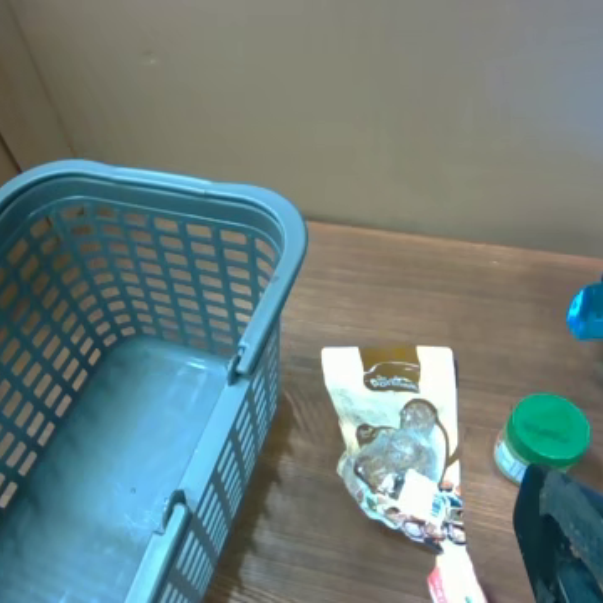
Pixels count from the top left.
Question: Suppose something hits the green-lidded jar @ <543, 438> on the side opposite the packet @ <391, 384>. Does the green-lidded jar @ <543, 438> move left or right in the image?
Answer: left

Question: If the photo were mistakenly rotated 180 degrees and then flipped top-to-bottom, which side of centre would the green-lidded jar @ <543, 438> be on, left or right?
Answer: left

